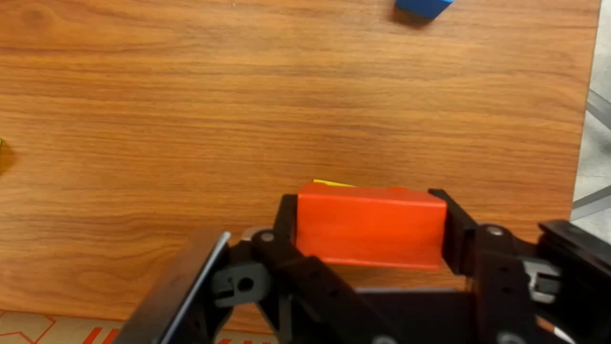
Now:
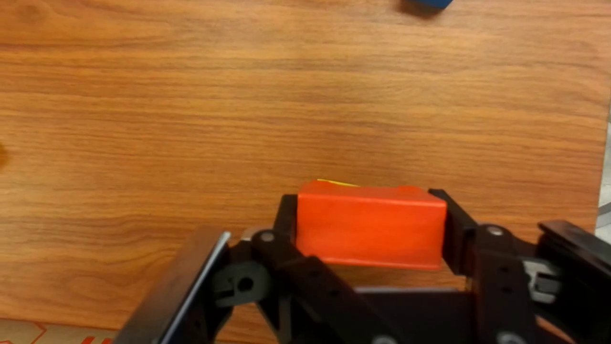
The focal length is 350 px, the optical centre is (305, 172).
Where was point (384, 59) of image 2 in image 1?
[377, 66]
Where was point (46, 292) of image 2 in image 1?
[55, 286]
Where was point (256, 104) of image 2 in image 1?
[256, 108]
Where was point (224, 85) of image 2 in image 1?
[225, 90]
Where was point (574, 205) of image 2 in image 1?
[551, 203]
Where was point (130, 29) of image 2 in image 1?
[134, 35]
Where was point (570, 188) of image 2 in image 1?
[547, 187]
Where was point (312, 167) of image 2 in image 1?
[309, 168]
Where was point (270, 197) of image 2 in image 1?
[270, 196]
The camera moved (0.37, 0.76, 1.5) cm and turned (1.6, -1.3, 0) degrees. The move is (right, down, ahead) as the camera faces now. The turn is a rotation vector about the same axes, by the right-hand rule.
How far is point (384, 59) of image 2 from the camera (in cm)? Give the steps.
In image 1: (377, 66)
Lens distortion: small
Corrected for the turn = (377, 66) rotated by (-1.6, 1.3, 0) degrees = (385, 76)
Shift in y = 76 - 59 = 17 px
Pixels from centre = 76 - 172 = -96 px
Depth = (focal length × move down - pixels from centre × move ahead) / shift = (350 × 0.76 - (-96) × 1.5) / 17 = (266 - (-144)) / 17 = 410 / 17 = 24.1 cm
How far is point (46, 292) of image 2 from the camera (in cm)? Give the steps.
In image 1: (55, 286)
Lens distortion: small
Corrected for the turn = (55, 286) rotated by (-1.6, 1.3, 0) degrees = (65, 295)
Shift in x = 65 - 46 = 19 px
Pixels from centre = 65 - 305 = -240 px
Depth = (focal length × move right - pixels from centre × move ahead) / shift = (350 × 0.37 - (-240) × 1.5) / 19 = (129.5 - (-360)) / 19 = 489.5 / 19 = 25.8 cm
